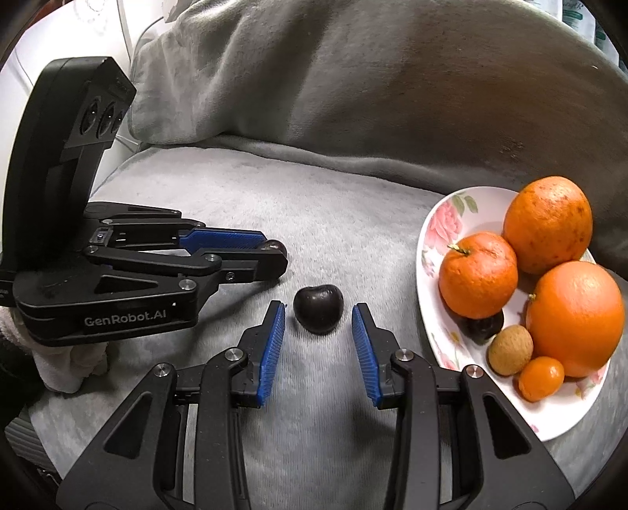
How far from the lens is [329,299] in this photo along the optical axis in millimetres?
120

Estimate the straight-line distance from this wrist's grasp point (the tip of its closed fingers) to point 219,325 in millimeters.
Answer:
61

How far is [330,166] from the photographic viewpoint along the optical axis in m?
0.228

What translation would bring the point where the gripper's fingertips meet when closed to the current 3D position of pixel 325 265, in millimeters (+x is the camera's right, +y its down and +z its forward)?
(5, -25, 25)

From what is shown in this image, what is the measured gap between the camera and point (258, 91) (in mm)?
202

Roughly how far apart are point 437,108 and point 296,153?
0.148m

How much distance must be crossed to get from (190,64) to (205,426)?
327mm

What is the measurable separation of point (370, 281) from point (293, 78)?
19.0 centimetres

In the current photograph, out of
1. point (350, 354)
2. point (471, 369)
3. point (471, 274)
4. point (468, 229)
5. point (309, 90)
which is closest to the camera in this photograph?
point (471, 369)

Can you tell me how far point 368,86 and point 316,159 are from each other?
9.4cm

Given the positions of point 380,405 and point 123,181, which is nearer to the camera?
point 380,405

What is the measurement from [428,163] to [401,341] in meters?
0.155

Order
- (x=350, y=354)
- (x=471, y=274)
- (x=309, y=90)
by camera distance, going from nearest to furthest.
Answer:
(x=471, y=274)
(x=350, y=354)
(x=309, y=90)

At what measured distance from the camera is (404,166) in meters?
0.201

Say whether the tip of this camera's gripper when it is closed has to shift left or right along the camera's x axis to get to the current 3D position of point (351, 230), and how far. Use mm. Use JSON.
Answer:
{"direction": "right", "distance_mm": 24}

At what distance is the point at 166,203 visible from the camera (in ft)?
0.714

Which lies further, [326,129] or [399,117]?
[326,129]

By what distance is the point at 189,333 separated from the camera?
131 mm

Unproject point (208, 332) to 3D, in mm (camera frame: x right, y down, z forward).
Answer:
(-65, 52, 131)

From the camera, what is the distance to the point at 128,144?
1.038ft

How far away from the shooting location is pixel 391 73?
0.446 ft

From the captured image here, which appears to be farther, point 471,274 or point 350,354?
point 350,354

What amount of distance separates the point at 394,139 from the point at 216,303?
0.623 feet

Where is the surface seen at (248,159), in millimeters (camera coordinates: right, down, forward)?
(-74, -98, 248)

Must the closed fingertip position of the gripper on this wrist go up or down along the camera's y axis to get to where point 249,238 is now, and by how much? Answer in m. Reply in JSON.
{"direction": "up", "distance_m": 0.042}

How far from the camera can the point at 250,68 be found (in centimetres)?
17.5

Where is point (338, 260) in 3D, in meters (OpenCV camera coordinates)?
(0.014, 0.008, 0.156)
